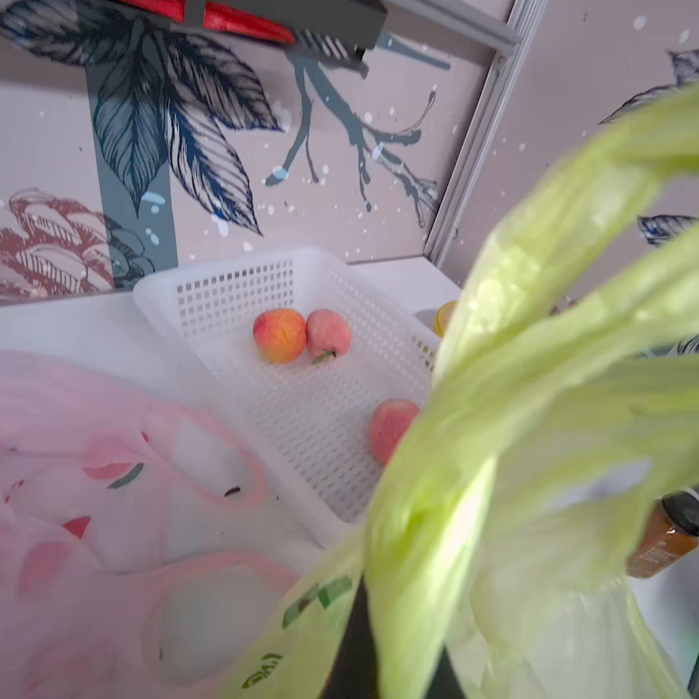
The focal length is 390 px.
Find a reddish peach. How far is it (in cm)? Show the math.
Pixel: (279, 326)
Endpoints: (254, 337), (306, 334)
Size in pixels = √((306 − 254)² + (337 − 334)²) = 52 px
Actual size ≈ 6.2 cm
Depth = focal length × actual size ÷ size in pixels = 390 × 6.2 ÷ 52 = 46.5 cm
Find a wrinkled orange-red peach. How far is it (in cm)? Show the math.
Pixel: (325, 326)
Endpoints: (307, 338), (350, 328)
Size in pixels = √((350 − 307)² + (338 − 328)²) = 44 px
Actual size ≈ 5.7 cm
Depth = focal length × actual size ÷ size in pixels = 390 × 5.7 ÷ 44 = 50.5 cm
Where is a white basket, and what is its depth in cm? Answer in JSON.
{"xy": [310, 403], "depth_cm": 48.5}
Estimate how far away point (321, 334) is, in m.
0.505
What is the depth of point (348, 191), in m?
0.755
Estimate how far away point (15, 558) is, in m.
0.292
